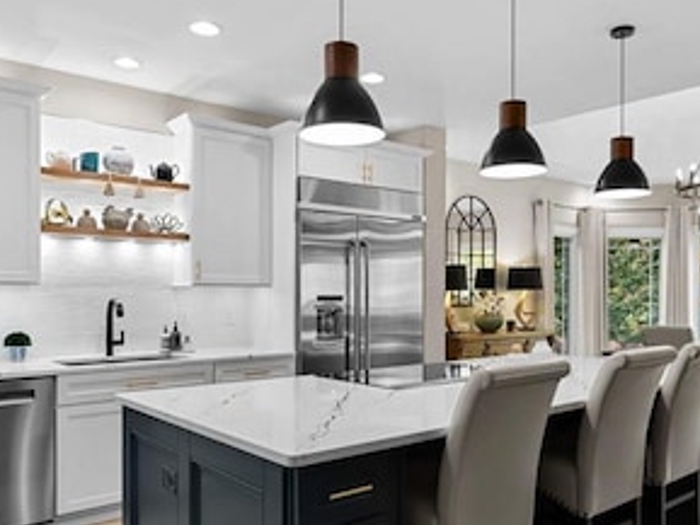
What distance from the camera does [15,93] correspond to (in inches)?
153

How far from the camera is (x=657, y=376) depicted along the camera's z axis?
8.42ft

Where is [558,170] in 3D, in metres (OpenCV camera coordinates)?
(2.44, -1.05, 7.81)

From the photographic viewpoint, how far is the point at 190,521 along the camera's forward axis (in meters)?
2.04

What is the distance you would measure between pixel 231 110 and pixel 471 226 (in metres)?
3.21

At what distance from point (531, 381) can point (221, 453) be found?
0.94 meters

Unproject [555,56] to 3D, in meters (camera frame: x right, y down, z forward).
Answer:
(1.22, -1.20, 3.98)

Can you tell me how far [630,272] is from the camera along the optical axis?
8.43 m

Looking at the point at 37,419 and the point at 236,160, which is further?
the point at 236,160

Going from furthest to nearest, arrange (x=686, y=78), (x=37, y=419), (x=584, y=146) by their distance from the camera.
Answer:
1. (x=584, y=146)
2. (x=686, y=78)
3. (x=37, y=419)

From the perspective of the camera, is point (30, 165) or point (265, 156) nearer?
point (30, 165)

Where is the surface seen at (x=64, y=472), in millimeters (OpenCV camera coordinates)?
(-1555, 1159, 3628)

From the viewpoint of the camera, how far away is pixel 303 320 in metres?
4.63

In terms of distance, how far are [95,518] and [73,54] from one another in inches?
106

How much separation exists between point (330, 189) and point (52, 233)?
1833mm

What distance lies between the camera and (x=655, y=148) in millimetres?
7435

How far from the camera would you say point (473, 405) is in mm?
1891

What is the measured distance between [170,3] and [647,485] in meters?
3.18

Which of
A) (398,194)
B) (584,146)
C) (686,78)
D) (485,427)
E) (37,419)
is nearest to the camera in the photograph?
(485,427)

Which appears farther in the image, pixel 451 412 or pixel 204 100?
pixel 204 100

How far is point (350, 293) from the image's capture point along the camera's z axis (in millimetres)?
4821

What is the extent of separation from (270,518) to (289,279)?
306 cm

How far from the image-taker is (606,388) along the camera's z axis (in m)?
2.42
